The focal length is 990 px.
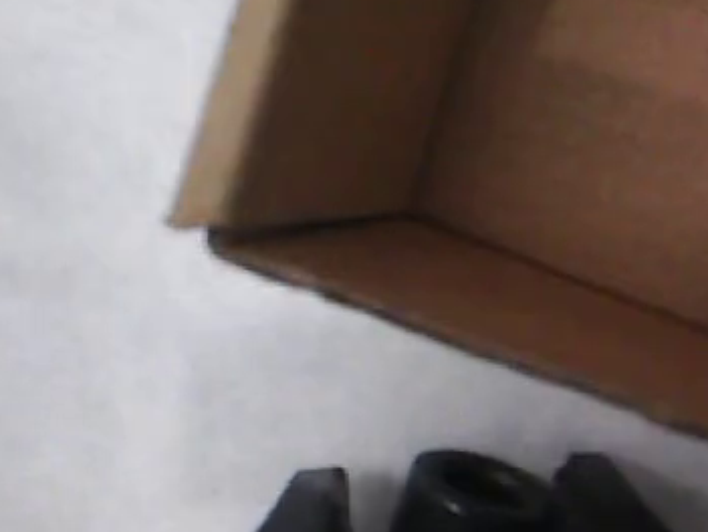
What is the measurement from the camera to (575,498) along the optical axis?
10.2 centimetres

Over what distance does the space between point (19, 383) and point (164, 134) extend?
0.036 m

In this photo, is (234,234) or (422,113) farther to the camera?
(422,113)

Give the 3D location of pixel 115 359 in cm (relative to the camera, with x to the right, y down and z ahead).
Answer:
(-2.8, 1.1, 12.2)

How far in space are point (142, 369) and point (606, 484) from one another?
0.181 feet

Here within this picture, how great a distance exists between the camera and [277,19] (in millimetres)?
65

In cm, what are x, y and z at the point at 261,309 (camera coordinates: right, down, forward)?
(-1.1, 0.5, 11.6)

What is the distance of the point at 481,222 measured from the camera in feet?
0.365

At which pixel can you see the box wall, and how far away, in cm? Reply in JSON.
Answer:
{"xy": [339, 15], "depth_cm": 7.3}

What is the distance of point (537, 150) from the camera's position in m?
0.108

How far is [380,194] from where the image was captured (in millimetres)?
101

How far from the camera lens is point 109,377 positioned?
0.122 meters

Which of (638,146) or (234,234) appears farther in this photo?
(638,146)

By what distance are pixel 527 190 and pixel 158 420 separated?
2.02 inches

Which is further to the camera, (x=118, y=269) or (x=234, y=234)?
(x=118, y=269)

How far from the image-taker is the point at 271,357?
117mm

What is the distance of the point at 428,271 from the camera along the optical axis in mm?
84
